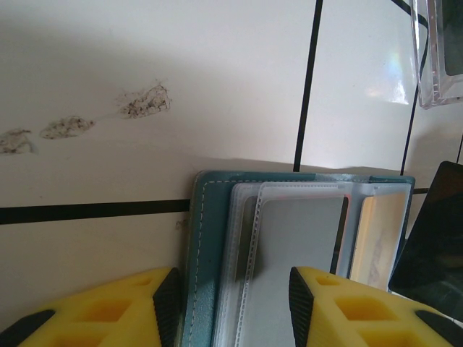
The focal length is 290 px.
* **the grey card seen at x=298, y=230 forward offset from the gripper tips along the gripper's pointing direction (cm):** 2
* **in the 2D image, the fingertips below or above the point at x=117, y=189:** below
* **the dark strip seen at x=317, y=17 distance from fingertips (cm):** 10
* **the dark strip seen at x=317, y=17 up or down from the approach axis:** up
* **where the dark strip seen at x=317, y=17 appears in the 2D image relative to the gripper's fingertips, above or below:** above
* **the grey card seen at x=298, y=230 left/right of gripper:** right
